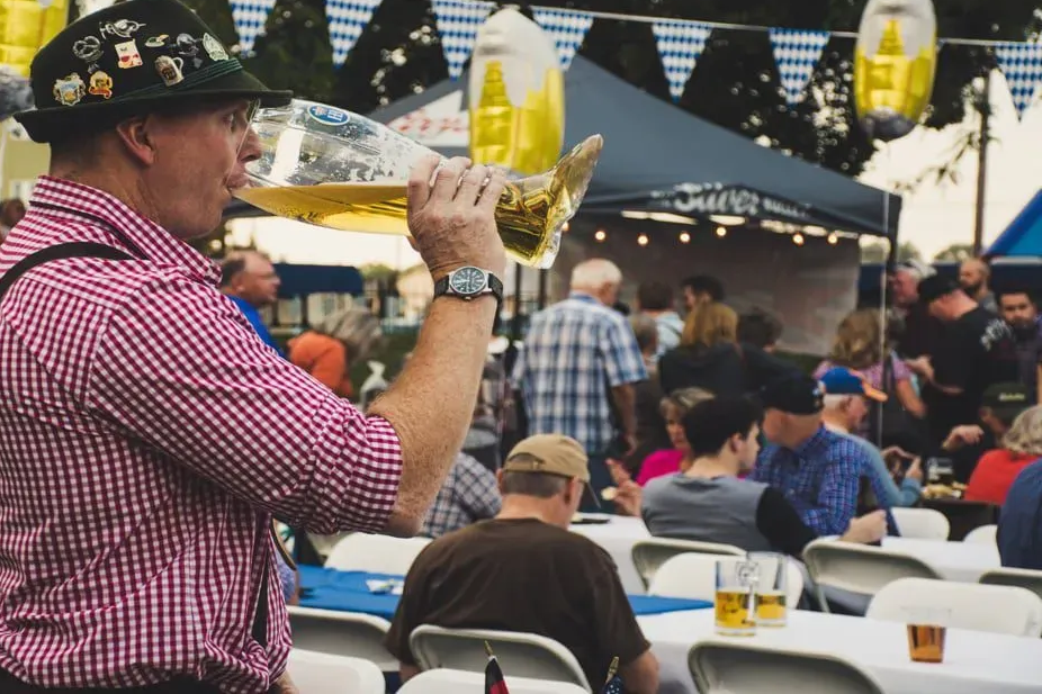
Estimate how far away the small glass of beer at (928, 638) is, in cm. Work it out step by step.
Edge pixels: (928, 606), (928, 663)
True size ≈ 15.0 cm
Size in the image = 663 - 606 = 57 px
Focal length ≈ 1740 px
Depth = focal length · true size / size in the image = 1740 · 15.0 / 57 = 457.9 cm
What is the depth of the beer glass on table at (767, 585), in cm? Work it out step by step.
Edge pixels: (767, 553), (768, 626)
True size ≈ 21.6 cm
Size in the image = √((768 - 767)² + (626 - 553)²) = 73 px
Depth = focal length · true size / size in the image = 1740 · 21.6 / 73 = 514.8 cm
